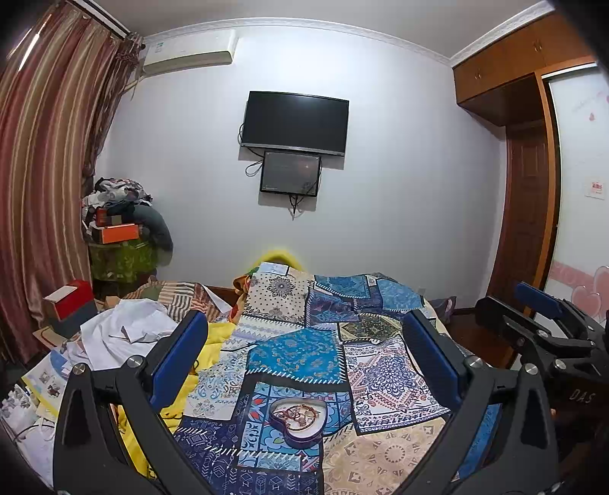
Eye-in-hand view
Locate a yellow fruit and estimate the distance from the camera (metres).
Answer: not in frame
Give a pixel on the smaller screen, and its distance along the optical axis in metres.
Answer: (290, 173), 1.54 metres
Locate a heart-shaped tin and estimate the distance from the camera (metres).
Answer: (299, 422), 0.30 metres
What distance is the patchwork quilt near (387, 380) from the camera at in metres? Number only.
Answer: 0.39
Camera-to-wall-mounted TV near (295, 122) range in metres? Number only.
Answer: 1.48
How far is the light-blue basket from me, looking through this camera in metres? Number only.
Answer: can't see any light-blue basket
